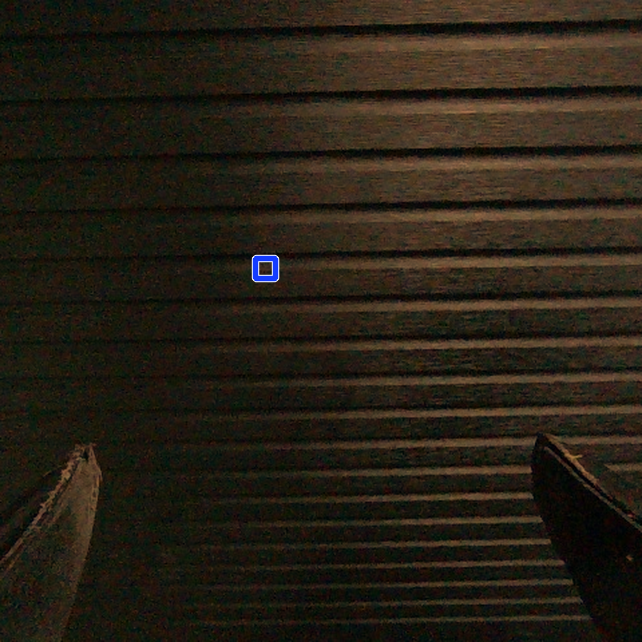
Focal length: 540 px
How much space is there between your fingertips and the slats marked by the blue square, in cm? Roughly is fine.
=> 16cm.
